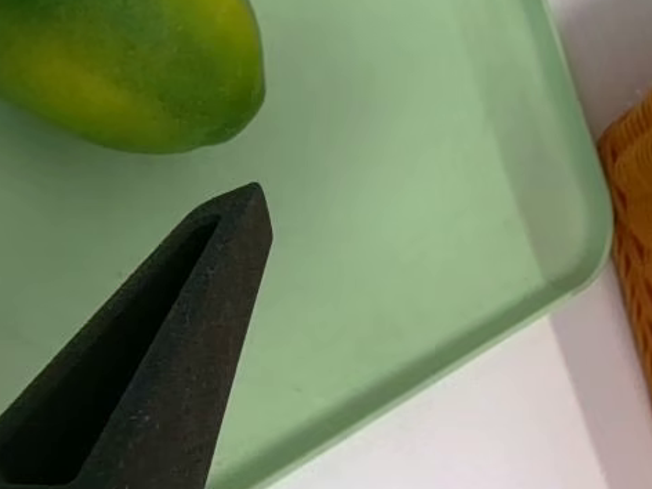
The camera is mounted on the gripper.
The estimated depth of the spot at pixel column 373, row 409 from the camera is 0.305 m.
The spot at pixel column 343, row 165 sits 0.316 m from the camera.
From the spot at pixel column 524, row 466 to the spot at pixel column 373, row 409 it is 0.080 m.
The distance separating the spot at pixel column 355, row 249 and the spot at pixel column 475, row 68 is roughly 0.092 m.
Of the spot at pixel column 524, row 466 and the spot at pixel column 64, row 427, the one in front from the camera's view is the spot at pixel column 64, row 427.
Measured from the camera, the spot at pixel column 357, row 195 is 0.317 m away.
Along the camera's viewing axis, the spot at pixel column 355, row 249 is 0.315 m out.
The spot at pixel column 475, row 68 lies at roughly 0.349 m from the camera.
